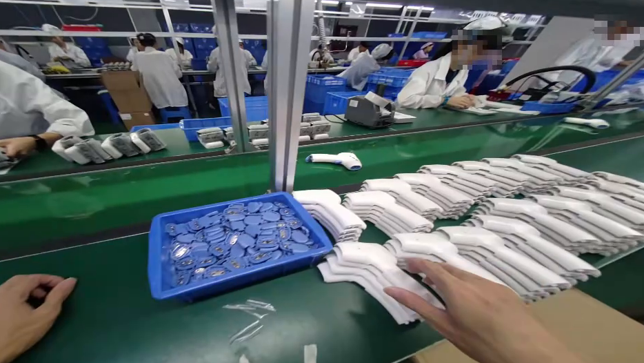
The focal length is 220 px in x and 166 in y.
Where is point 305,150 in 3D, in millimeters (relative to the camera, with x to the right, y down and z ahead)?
(-88, -189, 1047)

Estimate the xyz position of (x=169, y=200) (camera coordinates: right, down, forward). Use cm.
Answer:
(-50.1, 7.9, 62.2)

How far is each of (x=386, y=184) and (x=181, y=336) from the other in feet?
1.60

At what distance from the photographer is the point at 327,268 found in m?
0.33

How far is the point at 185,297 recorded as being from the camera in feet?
0.84

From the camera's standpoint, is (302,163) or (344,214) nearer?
(344,214)

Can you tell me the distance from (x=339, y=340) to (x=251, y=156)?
667 millimetres

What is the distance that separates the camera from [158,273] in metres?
0.22

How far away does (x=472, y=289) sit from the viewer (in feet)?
0.69

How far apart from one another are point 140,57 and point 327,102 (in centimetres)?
234.5

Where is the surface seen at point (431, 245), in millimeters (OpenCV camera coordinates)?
(161, 129, 354)

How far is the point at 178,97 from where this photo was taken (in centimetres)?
278.4

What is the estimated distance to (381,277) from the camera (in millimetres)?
310

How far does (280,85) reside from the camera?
29.1 centimetres

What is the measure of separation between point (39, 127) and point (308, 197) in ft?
3.93

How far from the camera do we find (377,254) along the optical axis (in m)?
0.33

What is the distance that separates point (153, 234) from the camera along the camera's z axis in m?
0.27

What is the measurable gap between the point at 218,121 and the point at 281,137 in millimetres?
652

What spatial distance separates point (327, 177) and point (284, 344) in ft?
1.77
